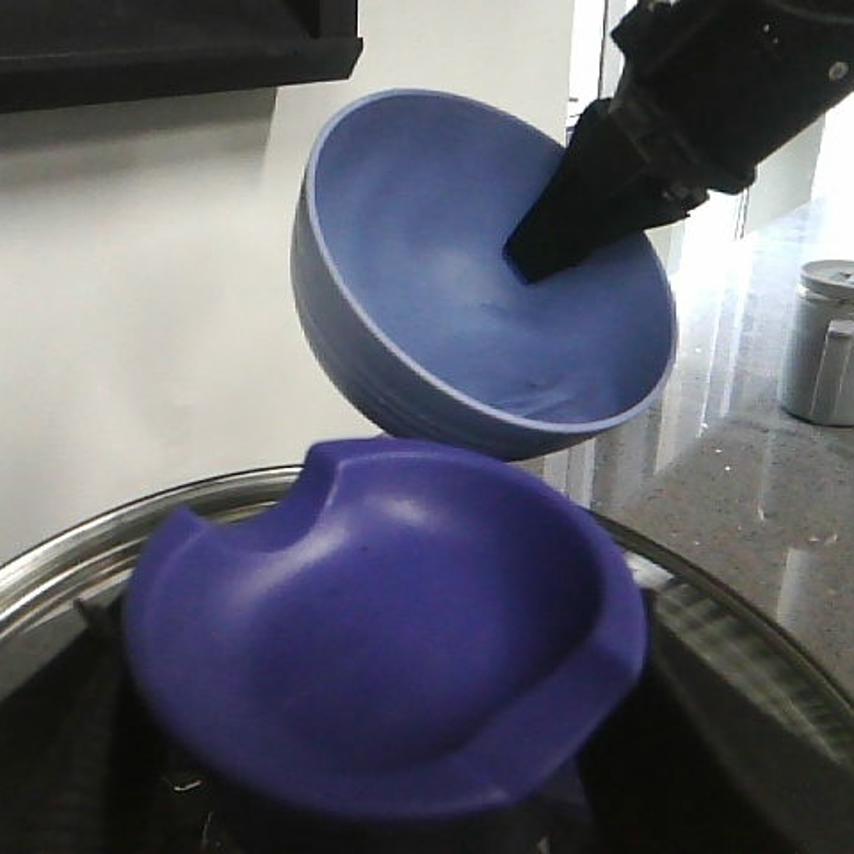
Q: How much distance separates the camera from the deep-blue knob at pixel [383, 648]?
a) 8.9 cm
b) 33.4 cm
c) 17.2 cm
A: a
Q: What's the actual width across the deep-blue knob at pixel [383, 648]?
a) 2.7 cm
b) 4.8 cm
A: b
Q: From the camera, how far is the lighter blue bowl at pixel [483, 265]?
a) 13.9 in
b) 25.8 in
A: a
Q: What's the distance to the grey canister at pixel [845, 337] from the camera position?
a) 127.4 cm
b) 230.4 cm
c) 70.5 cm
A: c
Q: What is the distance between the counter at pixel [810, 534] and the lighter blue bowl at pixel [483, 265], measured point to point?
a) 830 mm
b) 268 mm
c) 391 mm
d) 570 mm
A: c
